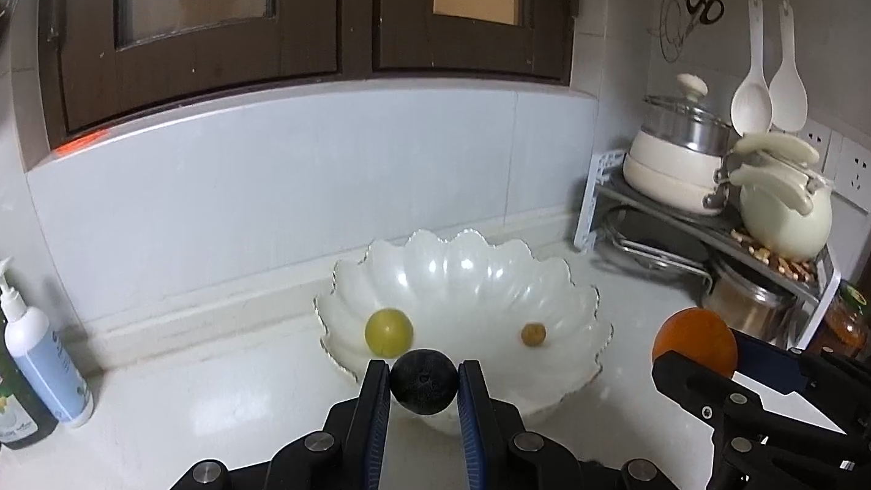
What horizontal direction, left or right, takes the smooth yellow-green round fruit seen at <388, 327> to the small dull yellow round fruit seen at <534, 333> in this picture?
Right
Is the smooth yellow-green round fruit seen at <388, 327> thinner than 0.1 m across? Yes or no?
Yes
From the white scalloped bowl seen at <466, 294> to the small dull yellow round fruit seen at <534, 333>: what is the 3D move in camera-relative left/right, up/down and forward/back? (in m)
Right 0.064 m, down 0.037 m, back 0.079 m
